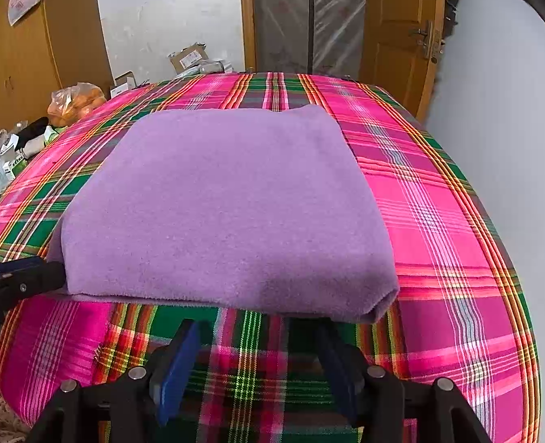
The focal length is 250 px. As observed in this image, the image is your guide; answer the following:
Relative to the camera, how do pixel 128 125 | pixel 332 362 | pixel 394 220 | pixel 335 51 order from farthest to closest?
pixel 335 51, pixel 128 125, pixel 394 220, pixel 332 362

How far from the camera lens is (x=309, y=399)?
0.314 ft

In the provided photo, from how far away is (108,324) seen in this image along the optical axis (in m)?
0.118

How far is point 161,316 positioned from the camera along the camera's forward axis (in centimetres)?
12.5

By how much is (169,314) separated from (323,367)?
0.089 meters

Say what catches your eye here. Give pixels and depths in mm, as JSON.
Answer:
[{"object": "pink-and-green plaid bedspread", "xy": [441, 225], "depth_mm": 184}]

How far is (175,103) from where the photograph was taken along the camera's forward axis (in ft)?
1.321

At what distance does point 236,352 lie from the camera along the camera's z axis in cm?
11.3

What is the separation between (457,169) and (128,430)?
15.41 inches

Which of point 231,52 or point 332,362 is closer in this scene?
point 332,362

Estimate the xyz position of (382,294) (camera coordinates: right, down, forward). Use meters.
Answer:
(0.054, 0.033, 0.108)

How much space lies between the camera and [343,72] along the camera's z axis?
167.7 cm

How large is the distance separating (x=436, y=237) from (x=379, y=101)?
39.0cm

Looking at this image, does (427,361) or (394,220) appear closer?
(427,361)

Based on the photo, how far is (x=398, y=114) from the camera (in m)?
0.396

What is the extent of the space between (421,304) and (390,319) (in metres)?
0.028

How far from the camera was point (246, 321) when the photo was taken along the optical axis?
0.412ft

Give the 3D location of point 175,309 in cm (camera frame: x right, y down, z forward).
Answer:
(-5.6, 5.0, 12.9)
